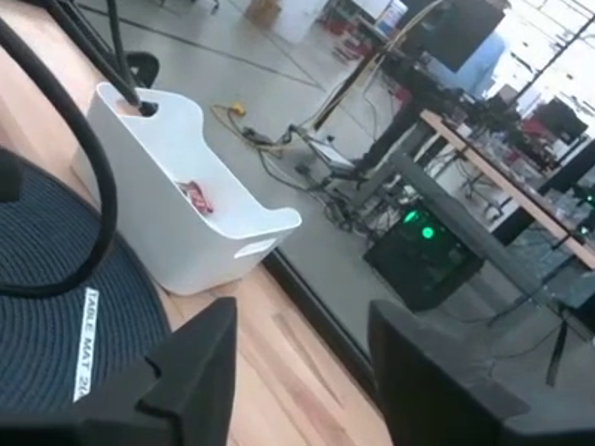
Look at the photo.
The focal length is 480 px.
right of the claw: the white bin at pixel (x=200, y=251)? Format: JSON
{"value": false}
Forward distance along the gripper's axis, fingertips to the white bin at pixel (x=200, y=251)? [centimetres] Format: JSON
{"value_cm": 25.5}
